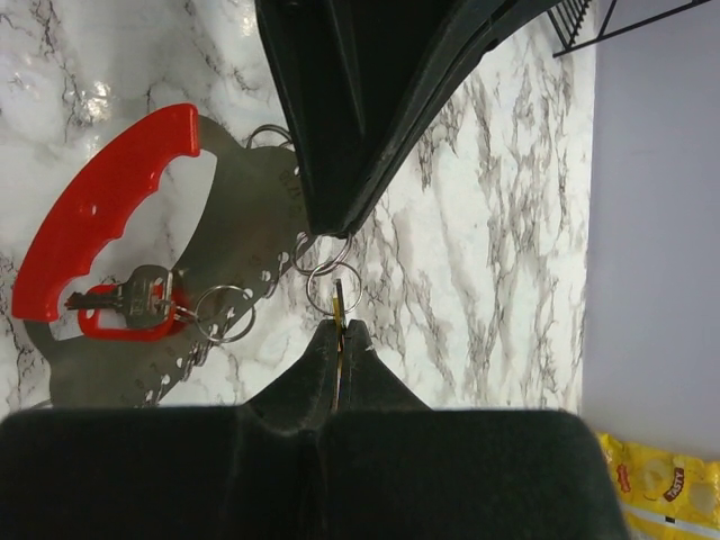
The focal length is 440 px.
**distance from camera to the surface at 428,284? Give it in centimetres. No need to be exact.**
41 centimetres.

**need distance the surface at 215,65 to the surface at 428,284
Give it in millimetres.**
247 millimetres.

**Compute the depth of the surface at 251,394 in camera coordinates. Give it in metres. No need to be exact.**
0.31 metres.

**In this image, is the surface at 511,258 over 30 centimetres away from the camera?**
Yep.

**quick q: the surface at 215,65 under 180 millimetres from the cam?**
Nope.

